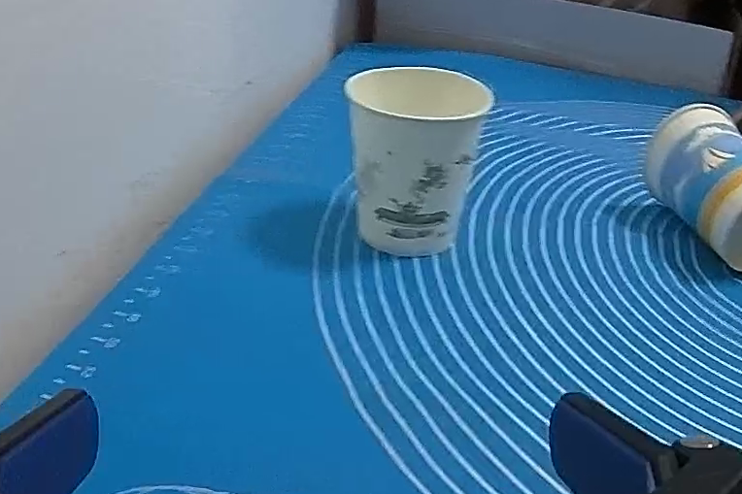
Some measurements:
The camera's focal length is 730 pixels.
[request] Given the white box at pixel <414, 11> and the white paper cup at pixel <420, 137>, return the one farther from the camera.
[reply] the white box
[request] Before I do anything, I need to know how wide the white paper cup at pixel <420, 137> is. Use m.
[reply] 0.059 metres
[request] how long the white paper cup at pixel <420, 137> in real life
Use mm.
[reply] 96 millimetres
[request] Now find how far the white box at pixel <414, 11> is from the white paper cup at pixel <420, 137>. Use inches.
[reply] 17.2 inches
